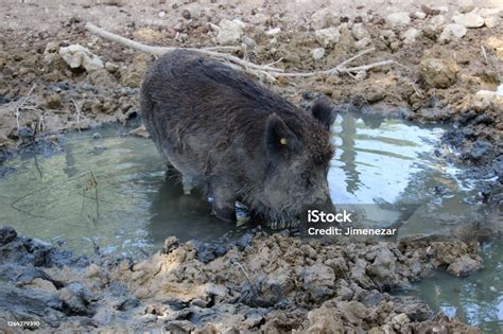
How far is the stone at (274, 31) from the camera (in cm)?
1236.7
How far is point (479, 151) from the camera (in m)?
8.15
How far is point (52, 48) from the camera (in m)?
11.43
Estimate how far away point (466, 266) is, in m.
5.69
